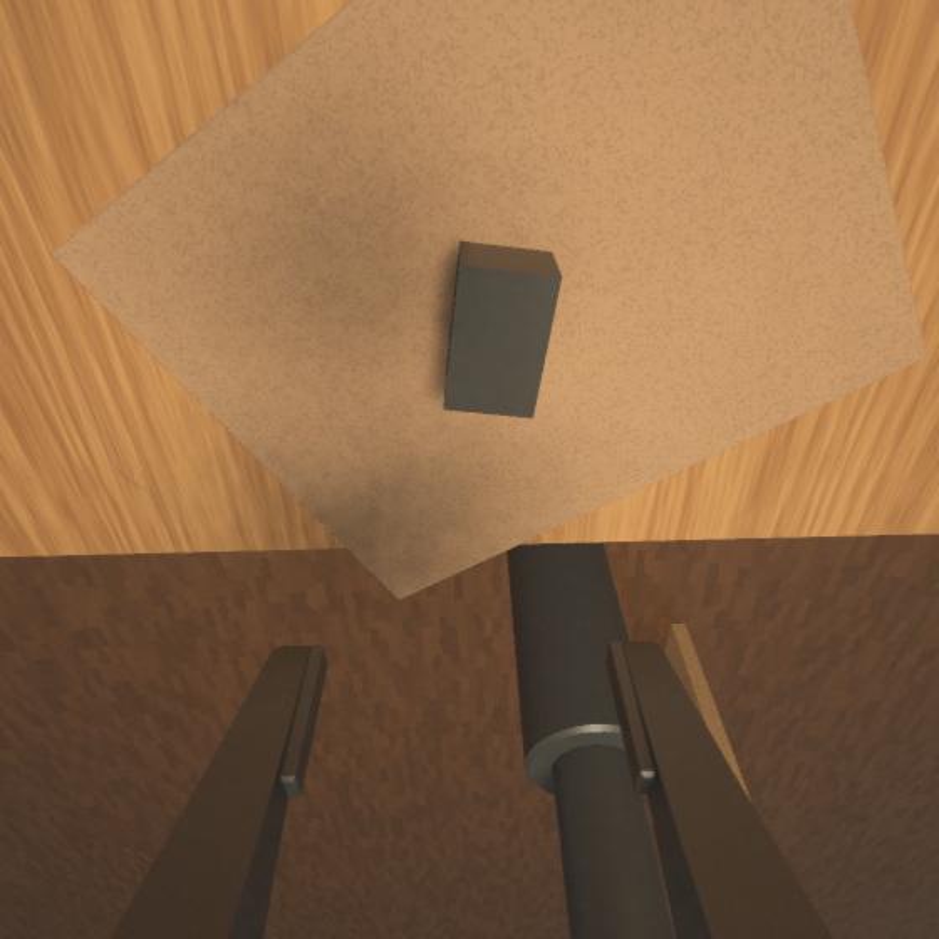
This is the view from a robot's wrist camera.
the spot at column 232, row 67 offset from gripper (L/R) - 0.074 metres to the left
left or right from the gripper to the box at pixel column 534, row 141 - Right
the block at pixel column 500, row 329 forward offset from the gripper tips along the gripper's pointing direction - 0.103 metres
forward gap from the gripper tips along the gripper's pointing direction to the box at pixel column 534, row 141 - 0.126 metres
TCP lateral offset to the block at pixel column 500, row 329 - 0.010 metres to the right
